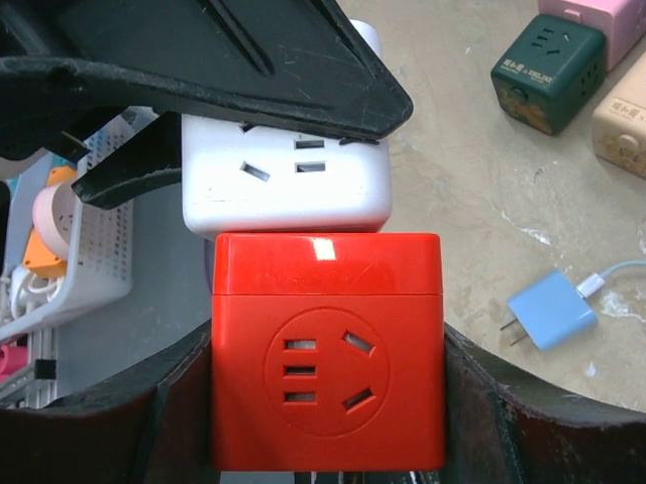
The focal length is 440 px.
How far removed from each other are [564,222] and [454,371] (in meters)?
0.271

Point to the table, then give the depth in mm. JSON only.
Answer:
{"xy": [465, 151], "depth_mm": 382}

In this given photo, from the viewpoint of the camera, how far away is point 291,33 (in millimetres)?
108

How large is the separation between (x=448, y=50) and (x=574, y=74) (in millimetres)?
153

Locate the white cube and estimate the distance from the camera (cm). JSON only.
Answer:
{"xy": [289, 186], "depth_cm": 11.2}

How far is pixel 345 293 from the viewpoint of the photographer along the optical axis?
107 mm

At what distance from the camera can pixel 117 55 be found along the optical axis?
107 millimetres

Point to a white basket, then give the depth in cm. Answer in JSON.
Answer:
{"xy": [96, 262], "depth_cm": 54.8}

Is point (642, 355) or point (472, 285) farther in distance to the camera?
point (472, 285)

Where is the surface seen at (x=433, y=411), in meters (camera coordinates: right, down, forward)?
(0.027, 0.041, 0.104)

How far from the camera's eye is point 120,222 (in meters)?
0.605

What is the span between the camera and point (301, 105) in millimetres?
107

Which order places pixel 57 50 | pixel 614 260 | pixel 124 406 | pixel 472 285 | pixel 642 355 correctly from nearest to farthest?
1. pixel 124 406
2. pixel 57 50
3. pixel 642 355
4. pixel 614 260
5. pixel 472 285

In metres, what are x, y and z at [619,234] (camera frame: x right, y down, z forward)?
(0.208, -0.005, 0.299)

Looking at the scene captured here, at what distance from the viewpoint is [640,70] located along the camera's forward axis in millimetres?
267

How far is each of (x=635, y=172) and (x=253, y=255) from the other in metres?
0.305

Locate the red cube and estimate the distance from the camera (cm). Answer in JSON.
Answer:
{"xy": [326, 353], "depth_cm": 10.6}

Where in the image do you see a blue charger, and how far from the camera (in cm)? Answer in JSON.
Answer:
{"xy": [550, 308], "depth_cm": 28.5}

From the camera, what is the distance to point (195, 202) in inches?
4.48

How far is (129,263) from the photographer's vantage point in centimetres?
60.3

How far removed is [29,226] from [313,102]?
59.0 centimetres

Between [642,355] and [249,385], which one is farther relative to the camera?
[642,355]
